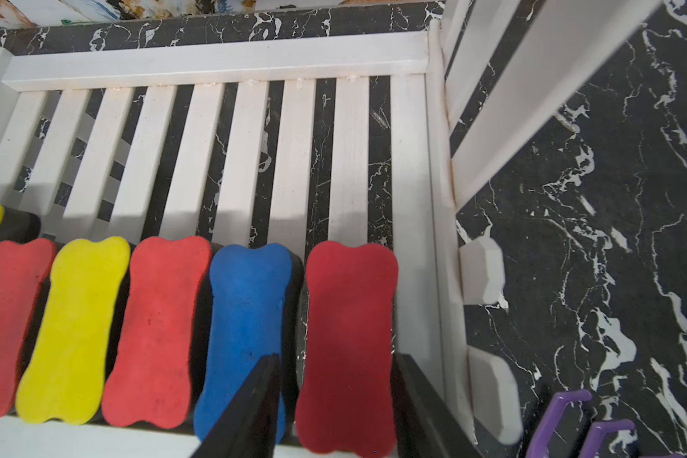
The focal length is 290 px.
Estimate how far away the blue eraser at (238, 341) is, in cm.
12.1
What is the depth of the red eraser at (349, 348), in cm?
11.4
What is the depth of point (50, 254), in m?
0.14
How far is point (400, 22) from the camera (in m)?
0.35
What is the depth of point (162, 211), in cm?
17.0
